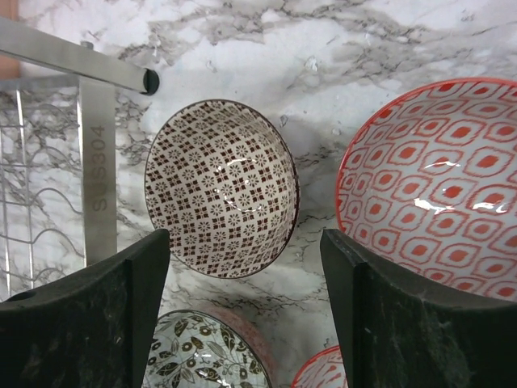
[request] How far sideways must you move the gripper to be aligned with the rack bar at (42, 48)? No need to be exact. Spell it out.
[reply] left five inches
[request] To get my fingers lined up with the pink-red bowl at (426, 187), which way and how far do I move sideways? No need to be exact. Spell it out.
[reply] right four inches
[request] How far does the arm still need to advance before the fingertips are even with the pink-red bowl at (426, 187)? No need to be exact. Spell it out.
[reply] two inches
